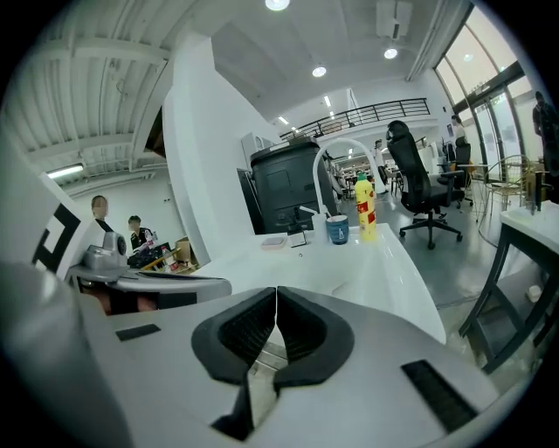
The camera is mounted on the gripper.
Going by depth from the camera, is the spot at (x=174, y=135) the nearer one relative to the spot at (x=242, y=160)? Yes or no? Answer: Yes
Checking: how far is the spot at (x=198, y=218) from my camera right now? Answer: It's about 26.8 inches away.
whats closer to the camera the spot at (x=274, y=138) or the spot at (x=300, y=128) Answer: Closer: the spot at (x=274, y=138)
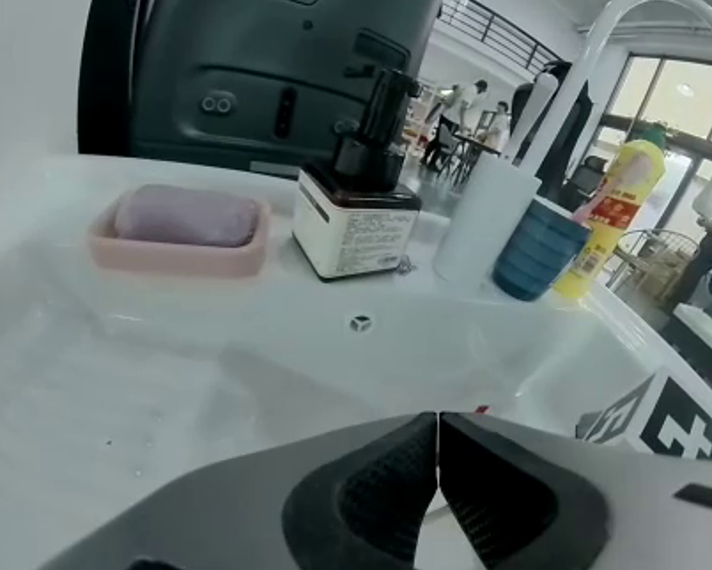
Going by depth from the camera, is the spot at (x=588, y=108) the nearer one relative to the spot at (x=599, y=89)? Yes or no? Answer: Yes
Checking: how far is the spot at (x=263, y=363) from my camera right now? Answer: It's about 8.2 inches away.
whats closer to the camera the spot at (x=479, y=277) or the spot at (x=438, y=147) Answer: Closer: the spot at (x=479, y=277)
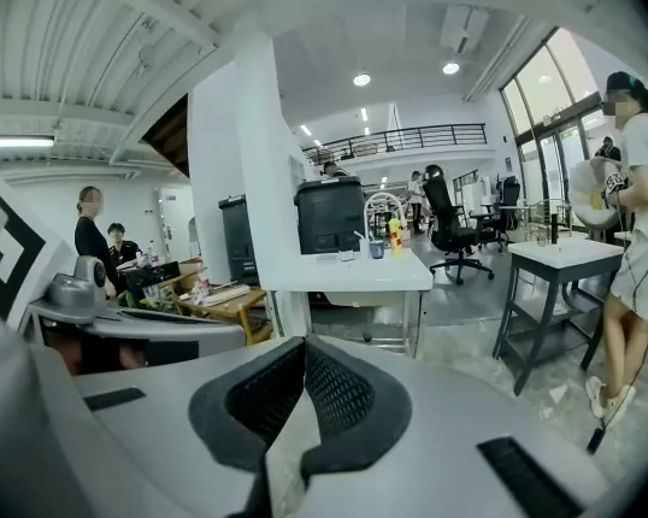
Going by depth from the camera, is the spot at (x=392, y=152) the nearer one relative to the spot at (x=170, y=130)? Yes or no? Answer: No
Checking: how far is the spot at (x=316, y=83) from my camera right now? Answer: It's about 152.8 inches away.
whats closer to the camera the spot at (x=272, y=278) or the spot at (x=324, y=116) Answer: Closer: the spot at (x=272, y=278)
